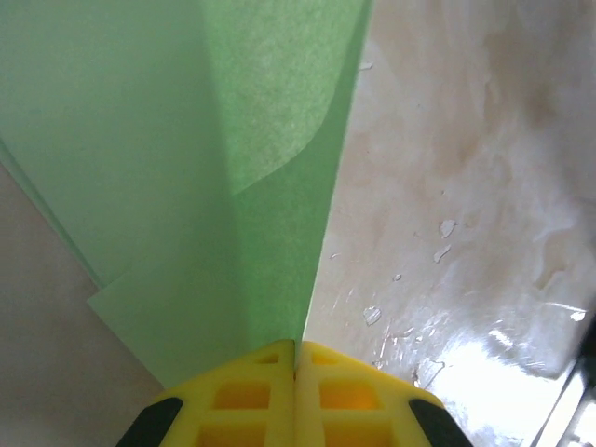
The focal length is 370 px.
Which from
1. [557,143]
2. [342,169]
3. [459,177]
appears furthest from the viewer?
[557,143]

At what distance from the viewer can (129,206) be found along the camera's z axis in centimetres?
7.9

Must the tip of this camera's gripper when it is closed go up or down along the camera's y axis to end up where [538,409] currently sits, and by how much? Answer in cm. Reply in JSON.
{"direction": "down", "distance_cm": 6.8}

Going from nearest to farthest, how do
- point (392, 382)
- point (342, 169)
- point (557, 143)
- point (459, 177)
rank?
point (392, 382), point (342, 169), point (459, 177), point (557, 143)

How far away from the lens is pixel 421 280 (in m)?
0.136

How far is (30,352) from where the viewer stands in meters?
0.072

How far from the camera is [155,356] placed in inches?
3.36

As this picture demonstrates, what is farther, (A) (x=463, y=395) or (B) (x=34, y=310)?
(A) (x=463, y=395)

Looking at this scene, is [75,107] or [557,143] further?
[557,143]

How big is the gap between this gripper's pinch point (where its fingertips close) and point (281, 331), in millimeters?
14

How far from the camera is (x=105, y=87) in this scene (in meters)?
0.075

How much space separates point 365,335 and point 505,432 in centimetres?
12.4

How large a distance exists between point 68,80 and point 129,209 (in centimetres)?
2.8

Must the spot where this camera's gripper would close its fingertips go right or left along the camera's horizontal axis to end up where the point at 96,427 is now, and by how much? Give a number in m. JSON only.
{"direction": "left", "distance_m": 0.044}

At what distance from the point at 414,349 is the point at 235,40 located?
0.120 metres

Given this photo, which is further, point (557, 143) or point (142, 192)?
point (557, 143)

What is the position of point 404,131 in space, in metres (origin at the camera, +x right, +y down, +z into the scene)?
(0.038, -0.032, 0.123)

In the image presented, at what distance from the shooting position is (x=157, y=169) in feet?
0.268

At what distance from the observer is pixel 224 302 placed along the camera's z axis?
95mm

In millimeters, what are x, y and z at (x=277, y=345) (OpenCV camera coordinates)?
(-3, 28, 86)

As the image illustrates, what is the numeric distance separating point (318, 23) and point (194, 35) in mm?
37

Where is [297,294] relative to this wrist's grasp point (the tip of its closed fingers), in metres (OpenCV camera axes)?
(0.001, -0.014, 0.014)

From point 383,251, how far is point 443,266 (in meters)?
0.035

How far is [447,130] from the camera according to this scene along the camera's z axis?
0.135m

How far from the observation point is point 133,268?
0.266 feet

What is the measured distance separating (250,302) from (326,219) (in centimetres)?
3.3

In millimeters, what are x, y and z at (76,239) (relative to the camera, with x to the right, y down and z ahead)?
(-44, 3, 74)
